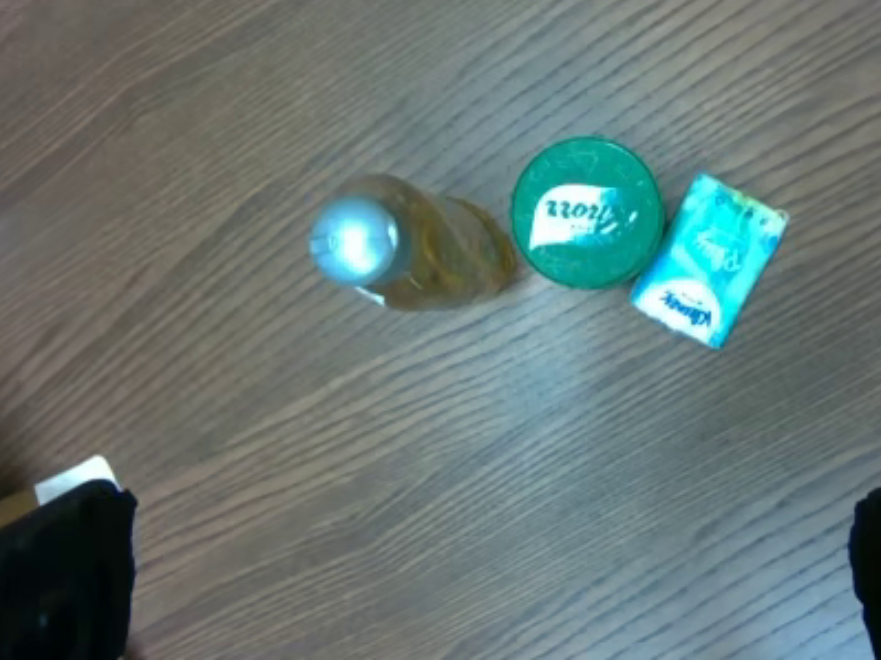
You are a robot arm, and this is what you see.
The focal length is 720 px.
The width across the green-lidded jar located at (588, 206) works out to 6.3 cm.
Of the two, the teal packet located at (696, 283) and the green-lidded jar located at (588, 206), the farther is the teal packet.
